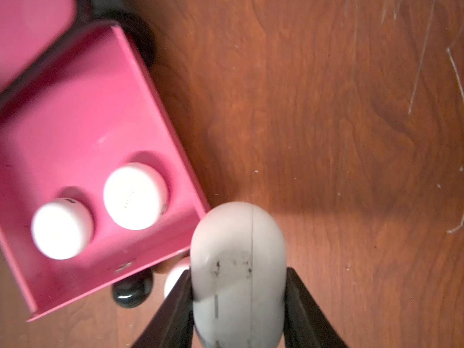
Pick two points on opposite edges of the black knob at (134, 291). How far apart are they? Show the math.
Real span: about 2.2 cm
Edges: (128, 276), (140, 303)
Apparent span = sqrt((140 - 128)^2 + (303 - 276)^2) = 30 px
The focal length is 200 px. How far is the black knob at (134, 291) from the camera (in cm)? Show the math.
Depth = focal length * real span / apparent span = 200 * 2.2 / 30 = 14.7 cm
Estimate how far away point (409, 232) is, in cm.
13.9
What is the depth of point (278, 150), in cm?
15.3
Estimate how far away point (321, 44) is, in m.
0.145
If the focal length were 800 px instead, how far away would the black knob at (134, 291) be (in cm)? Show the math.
Depth = focal length * real span / apparent span = 800 * 2.2 / 30 = 58.7 cm
